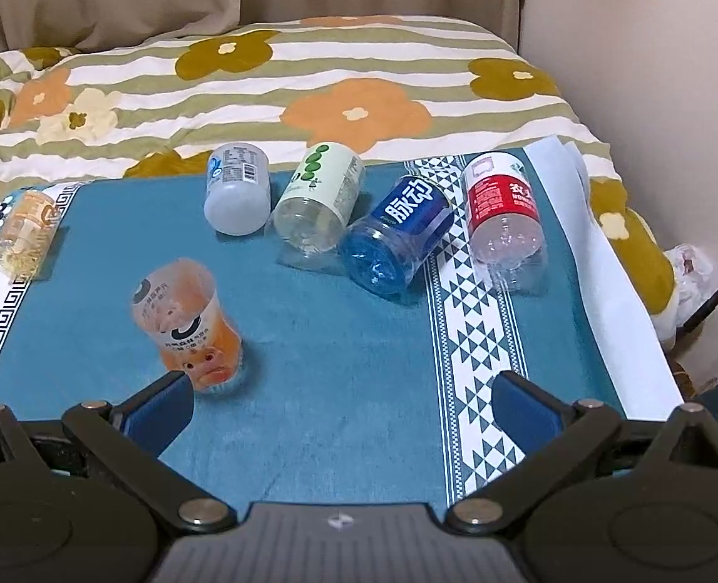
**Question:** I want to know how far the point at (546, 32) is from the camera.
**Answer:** 113.5cm

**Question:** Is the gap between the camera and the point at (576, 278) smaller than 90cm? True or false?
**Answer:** true

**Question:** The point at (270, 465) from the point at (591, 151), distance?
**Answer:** 74.3cm

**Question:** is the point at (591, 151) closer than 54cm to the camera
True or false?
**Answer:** false

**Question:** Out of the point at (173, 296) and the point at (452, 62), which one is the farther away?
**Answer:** the point at (452, 62)

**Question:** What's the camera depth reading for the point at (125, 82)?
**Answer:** 101.8cm

